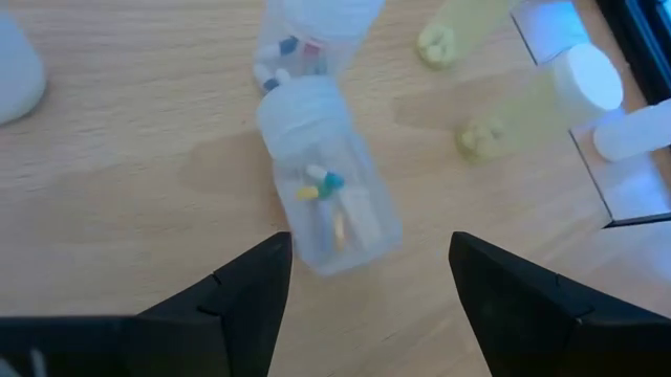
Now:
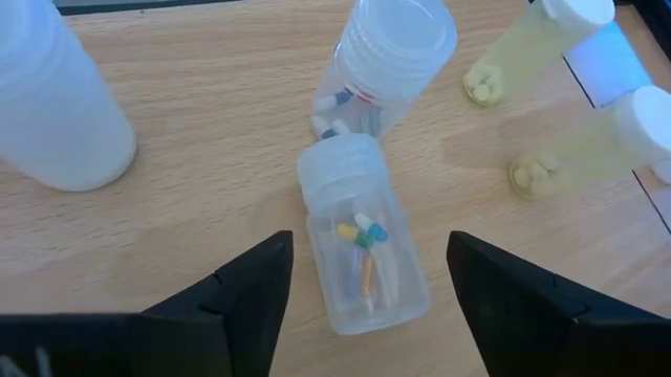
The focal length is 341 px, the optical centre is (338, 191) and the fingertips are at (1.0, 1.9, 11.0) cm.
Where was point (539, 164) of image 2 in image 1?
[485, 128]
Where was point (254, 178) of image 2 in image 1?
[188, 125]
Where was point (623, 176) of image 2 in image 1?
[561, 139]
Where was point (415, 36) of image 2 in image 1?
out of view
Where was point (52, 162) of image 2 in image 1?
out of view
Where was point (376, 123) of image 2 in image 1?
[321, 72]
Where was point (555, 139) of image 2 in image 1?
[501, 102]
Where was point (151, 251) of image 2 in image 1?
[66, 196]
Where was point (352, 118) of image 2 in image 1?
[297, 68]
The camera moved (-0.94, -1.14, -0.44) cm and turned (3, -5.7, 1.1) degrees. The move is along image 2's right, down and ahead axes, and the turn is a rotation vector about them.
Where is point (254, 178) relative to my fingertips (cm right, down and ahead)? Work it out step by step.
Match in image 1: (188, 125)
Lens distortion: small
Without the rotation = (188, 125) rotated by (-3, 5.7, -1.1) degrees = (227, 148)
Disparity in y = 148 − 178 = -30 px
Pixels from centre = 148 − 191 = -43 px
Depth = (focal length × move down − pixels from centre × move ahead) ÷ disparity = (341 × (-1.14) − (-43) × (-0.44)) ÷ (-30) = (-388.74 − 18.92) ÷ (-30) = -407.66 ÷ (-30) = 13.6 cm
Right of the camera = (x − centre x) × depth ÷ focal length = (254 − 338) × 13.6 ÷ 341 = -3.4 cm
Down from the camera = (y − centre y) × depth ÷ focal length = (178 − 191) × 13.6 ÷ 341 = -0.5 cm
Offset = (right, down, depth) − fingertips = (-3.4, -0.5, 13.6) − (1.0, 1.9, 11.0) = (-4.4, -2.4, 2.6) cm
Between the fingers? no
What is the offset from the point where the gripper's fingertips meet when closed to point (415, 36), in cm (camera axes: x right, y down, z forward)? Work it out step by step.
Match in image 1: out of view, so can't triangulate
Depth by eye ≈ 9.8 cm
Right of the camera = (x − centre x) × depth ÷ focal length = (415 − 338) × 9.8 ÷ 341 = 2.2 cm
Down from the camera = (y − centre y) × depth ÷ focal length = (36 − 191) × 9.8 ÷ 341 = -4.5 cm
Offset = (right, down, depth) − fingertips = (2.2, -4.5, 9.8) − (1.0, 1.9, 11.0) = (1.2, -6.4, -1.2) cm
Between the fingers? no
